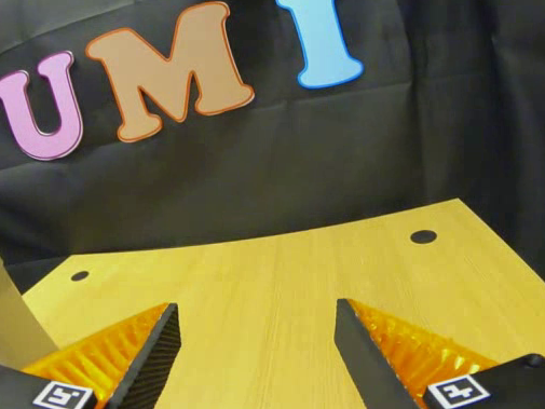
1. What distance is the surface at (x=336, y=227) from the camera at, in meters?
Its depth is about 0.848 meters.
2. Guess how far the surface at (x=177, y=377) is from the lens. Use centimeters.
Roughly 43.9 centimeters.
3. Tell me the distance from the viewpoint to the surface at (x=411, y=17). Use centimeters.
Estimated at 74.6 centimeters.
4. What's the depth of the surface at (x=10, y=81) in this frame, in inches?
I'd estimate 29.3 inches.
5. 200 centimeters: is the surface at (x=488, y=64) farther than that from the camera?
No
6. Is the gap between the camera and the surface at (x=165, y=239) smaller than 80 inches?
Yes
